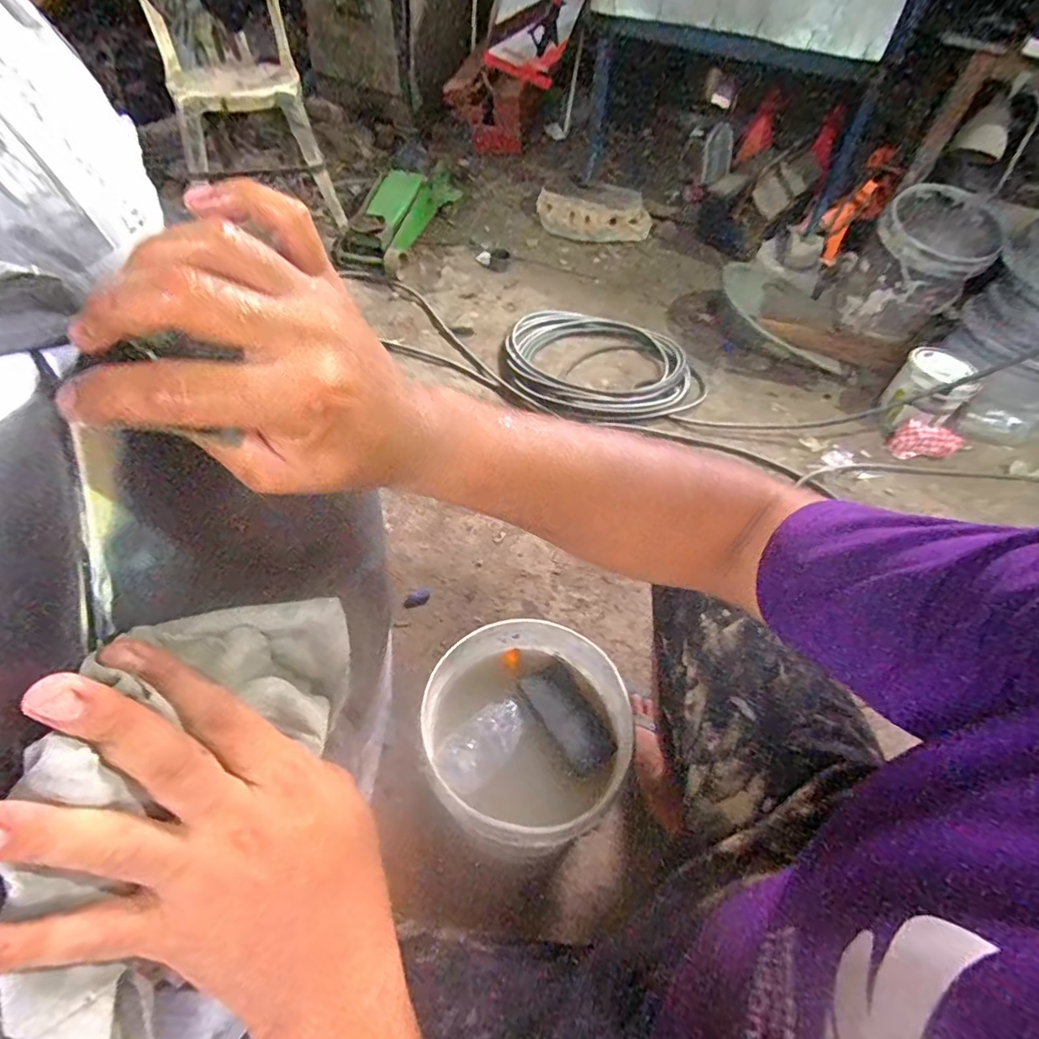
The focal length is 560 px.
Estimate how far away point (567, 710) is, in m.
0.74
